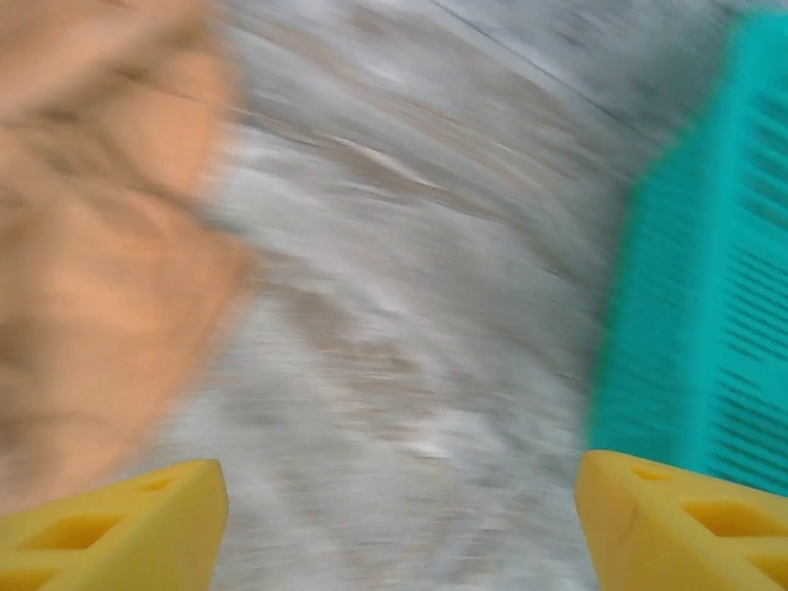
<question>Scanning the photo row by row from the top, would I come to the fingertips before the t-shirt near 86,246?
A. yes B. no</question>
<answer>B.</answer>
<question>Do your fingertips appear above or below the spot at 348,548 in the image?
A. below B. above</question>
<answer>B.</answer>
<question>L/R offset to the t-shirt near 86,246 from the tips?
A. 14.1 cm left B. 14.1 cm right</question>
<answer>A.</answer>
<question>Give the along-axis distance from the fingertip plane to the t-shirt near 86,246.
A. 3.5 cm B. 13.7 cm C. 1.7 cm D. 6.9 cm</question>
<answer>B.</answer>
